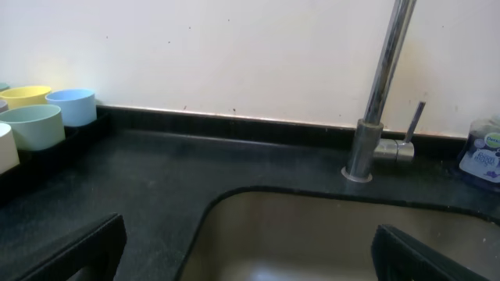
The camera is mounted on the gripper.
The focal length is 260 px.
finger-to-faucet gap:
34.3 cm.
